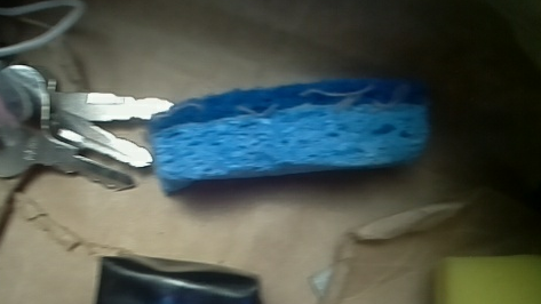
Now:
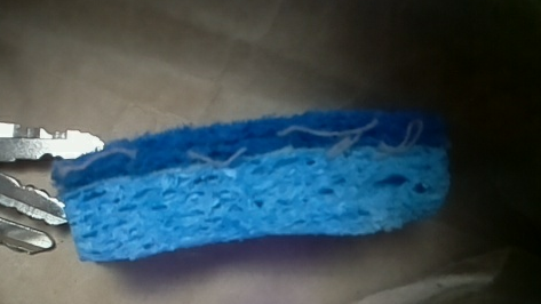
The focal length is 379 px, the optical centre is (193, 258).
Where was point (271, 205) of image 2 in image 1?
[293, 143]
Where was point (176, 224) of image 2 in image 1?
[227, 155]
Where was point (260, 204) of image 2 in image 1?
[285, 142]
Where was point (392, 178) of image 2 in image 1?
[384, 127]
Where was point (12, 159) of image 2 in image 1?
[108, 119]
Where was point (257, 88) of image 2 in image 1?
[292, 66]
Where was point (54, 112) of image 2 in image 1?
[137, 86]
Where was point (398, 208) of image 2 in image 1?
[388, 148]
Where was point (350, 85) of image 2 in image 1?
[364, 62]
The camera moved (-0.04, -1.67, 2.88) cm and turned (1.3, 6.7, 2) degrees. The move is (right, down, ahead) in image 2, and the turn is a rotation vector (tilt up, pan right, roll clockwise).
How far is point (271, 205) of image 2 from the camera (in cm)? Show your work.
In image 1: (293, 143)
Lens distortion: small
Without the rotation = (293, 143) rotated by (-1.3, -6.7, -2) degrees = (243, 152)
Shift in y = 152 - 205 = -53 px
Pixels from centre = 152 - 258 = -106 px
Depth = (focal length * move down - pixels from centre * move ahead) / shift = (379 * (-1.67) - (-106) * 2.88) / (-53) = (-632.93 - (-305.28)) / (-53) = -327.65 / (-53) = 6.2 cm
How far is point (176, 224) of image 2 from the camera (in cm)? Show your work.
In image 1: (227, 155)
Lens distortion: small
Without the rotation = (227, 155) rotated by (-1.3, -6.7, -2) degrees = (179, 164)
Shift in y = 164 - 224 = -60 px
Pixels from centre = 164 - 258 = -94 px
Depth = (focal length * move down - pixels from centre * move ahead) / shift = (379 * (-1.67) - (-94) * 2.88) / (-60) = (-632.93 - (-270.72)) / (-60) = -362.21 / (-60) = 6.0 cm
